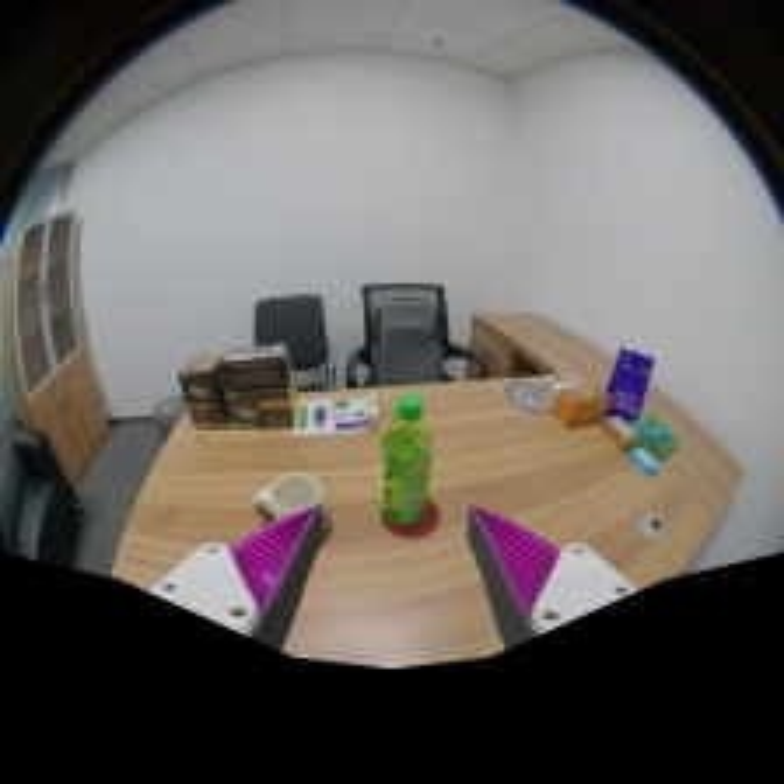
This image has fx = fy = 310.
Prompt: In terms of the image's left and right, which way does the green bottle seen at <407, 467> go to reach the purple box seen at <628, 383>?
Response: right

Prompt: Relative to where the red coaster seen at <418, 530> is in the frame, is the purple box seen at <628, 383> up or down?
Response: up

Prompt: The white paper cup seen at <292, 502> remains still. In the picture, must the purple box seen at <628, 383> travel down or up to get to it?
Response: down

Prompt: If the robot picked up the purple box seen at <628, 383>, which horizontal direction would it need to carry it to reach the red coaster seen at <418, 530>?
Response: left

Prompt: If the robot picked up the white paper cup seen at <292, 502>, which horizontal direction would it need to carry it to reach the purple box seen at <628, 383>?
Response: right

